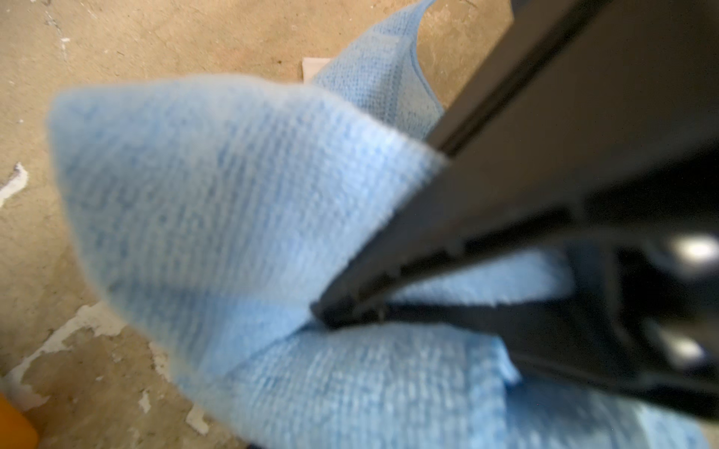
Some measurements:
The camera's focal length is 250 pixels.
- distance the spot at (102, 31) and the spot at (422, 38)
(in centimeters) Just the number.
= 17.8
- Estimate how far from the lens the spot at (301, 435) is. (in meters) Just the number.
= 0.047
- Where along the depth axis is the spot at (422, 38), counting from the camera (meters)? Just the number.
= 0.157
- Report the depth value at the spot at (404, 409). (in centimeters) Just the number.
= 4.3
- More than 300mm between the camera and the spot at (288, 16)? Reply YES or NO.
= NO.
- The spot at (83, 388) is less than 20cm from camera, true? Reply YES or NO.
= YES.
